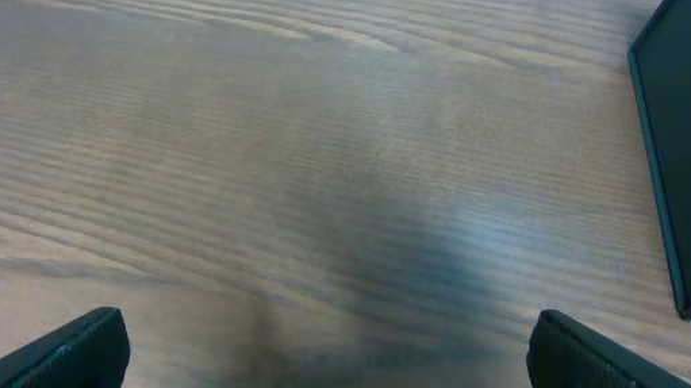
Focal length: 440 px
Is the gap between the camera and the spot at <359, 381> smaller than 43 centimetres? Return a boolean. True
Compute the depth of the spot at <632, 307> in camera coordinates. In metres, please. Roughly 0.205 metres.
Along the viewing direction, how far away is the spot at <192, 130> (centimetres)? Roughly 25.2 centimetres.
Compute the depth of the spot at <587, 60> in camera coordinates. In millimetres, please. Roughly 292 millimetres.
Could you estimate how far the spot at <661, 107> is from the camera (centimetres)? Roughly 24.8 centimetres.
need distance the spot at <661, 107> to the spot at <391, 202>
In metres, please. Roughly 0.161 metres.
